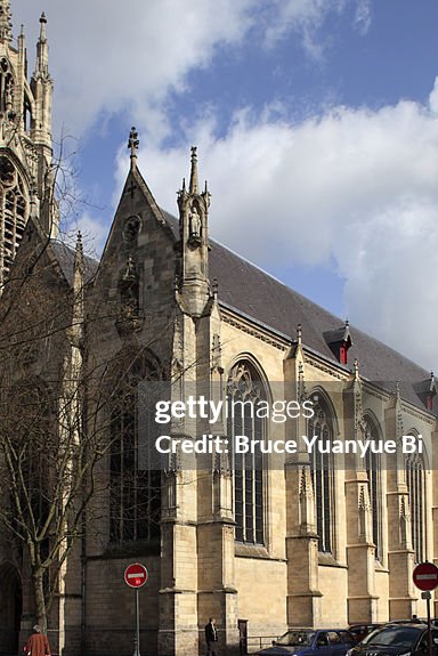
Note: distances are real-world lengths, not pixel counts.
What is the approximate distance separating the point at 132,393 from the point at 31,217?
11829mm

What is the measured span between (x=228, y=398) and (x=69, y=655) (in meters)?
9.78

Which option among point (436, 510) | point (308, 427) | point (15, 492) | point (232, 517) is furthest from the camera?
point (436, 510)

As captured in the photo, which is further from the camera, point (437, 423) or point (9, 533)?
point (437, 423)

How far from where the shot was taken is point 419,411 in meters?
55.2

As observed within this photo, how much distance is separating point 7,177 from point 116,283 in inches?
577

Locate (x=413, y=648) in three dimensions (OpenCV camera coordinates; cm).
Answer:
(391, 641, 2169)

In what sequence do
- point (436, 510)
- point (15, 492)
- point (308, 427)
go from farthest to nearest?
point (436, 510) > point (308, 427) > point (15, 492)

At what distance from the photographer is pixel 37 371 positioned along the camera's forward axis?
120 ft

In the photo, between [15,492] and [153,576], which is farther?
[153,576]

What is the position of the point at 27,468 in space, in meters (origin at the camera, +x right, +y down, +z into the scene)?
(-6.03, 4.40, 33.52)

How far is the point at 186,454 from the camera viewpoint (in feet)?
108

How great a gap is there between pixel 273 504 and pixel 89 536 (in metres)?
6.58

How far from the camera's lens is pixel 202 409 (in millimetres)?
33508

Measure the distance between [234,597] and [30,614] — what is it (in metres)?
7.38

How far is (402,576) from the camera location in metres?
47.5

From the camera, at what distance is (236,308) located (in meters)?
37.8

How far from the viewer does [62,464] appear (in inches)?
1089

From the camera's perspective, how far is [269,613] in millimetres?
36560

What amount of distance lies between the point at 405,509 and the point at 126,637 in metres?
18.5

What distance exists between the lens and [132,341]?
35759 millimetres

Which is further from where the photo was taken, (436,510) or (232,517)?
(436,510)

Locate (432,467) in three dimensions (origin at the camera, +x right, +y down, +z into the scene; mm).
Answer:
(11210, 7244, 55675)
